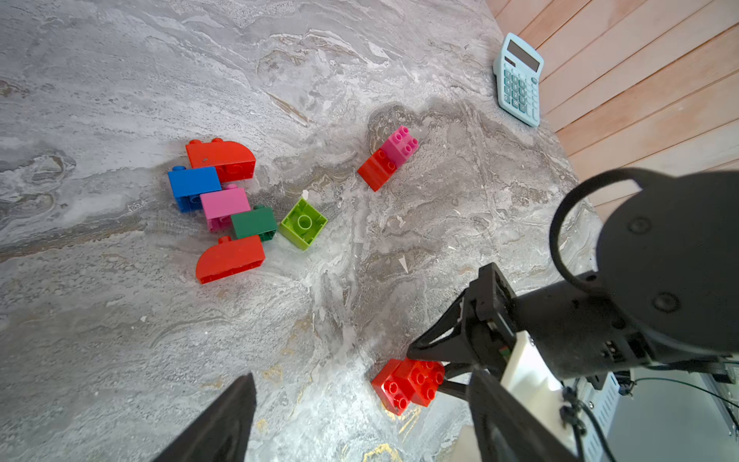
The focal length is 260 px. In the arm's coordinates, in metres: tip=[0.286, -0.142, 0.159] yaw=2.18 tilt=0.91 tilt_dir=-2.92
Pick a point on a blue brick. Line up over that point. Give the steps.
Blue brick: at (193, 181)
Spot straight below the gripper: (288, 357)
Error right in the image ≈ -0.087 m
Error up in the image ≈ 0.117 m
Image right, in the arm's axes = (cos(yaw), sin(yaw)) = (cos(2.18), sin(2.18)) = (-0.572, 0.820)
Image up, in the arm's axes = (-sin(yaw), cos(yaw)) = (-0.820, -0.572)
Move = error right * image right + error up * image up = -0.087 * (-0.572, 0.820) + 0.117 * (-0.820, -0.572) = (-0.046, -0.138) m
Target = tip + move = (0.286, -0.142) + (-0.046, -0.138) = (0.240, -0.280) m
Distance to move = sqrt((-0.046)^2 + (-0.138)^2) = 0.145 m
Lined up before moving (within 0.02 m)? 0.145 >= 0.02, so no
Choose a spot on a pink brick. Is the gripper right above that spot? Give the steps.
Pink brick: at (224, 203)
Spot straight below the gripper: (288, 357)
Error right in the image ≈ -0.064 m
Error up in the image ≈ 0.106 m
Image right, in the arm's axes = (cos(yaw), sin(yaw)) = (cos(2.18), sin(2.18)) = (-0.572, 0.820)
Image up, in the arm's axes = (-sin(yaw), cos(yaw)) = (-0.820, -0.572)
Move = error right * image right + error up * image up = -0.064 * (-0.572, 0.820) + 0.106 * (-0.820, -0.572) = (-0.050, -0.113) m
Target = tip + move = (0.286, -0.142) + (-0.050, -0.113) = (0.236, -0.255) m
Distance to move = sqrt((-0.050)^2 + (-0.113)^2) = 0.124 m
Lined up (within 0.02 m)? 0.124 >= 0.02, so no
